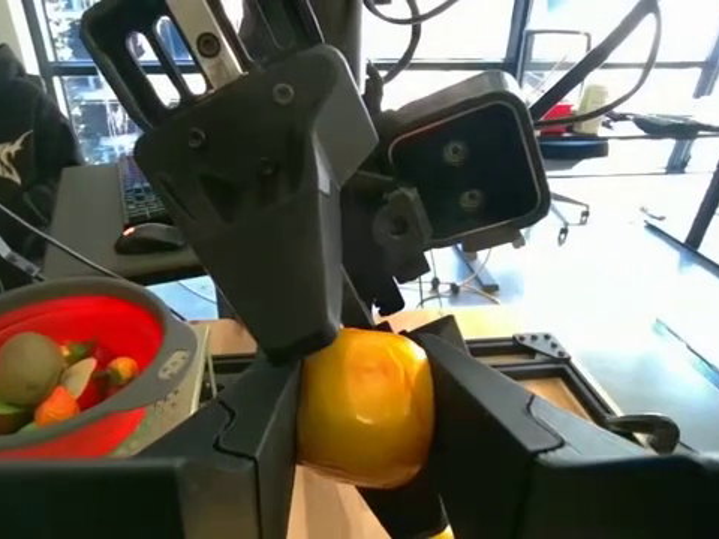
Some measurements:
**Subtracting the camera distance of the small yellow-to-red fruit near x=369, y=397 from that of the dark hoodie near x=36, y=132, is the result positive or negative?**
positive

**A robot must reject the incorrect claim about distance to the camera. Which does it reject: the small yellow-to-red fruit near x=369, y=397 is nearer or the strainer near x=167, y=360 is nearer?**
the strainer is nearer

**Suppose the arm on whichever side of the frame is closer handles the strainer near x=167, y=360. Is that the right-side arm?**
no

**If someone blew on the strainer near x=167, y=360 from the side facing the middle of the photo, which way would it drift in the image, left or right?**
left

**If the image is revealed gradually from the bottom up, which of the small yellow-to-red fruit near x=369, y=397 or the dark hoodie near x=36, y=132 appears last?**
the dark hoodie

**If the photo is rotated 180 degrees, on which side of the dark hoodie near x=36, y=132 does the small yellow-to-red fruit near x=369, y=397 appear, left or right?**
left

